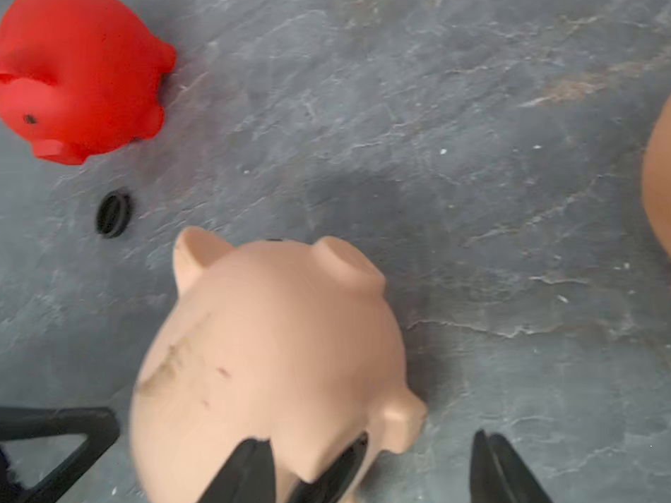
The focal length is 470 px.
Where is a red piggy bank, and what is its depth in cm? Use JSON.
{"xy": [72, 68], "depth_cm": 30.5}
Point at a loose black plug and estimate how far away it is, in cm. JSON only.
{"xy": [113, 211], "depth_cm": 36.7}
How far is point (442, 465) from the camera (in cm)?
20.9
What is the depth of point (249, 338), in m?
0.16
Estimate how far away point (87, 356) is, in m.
0.35
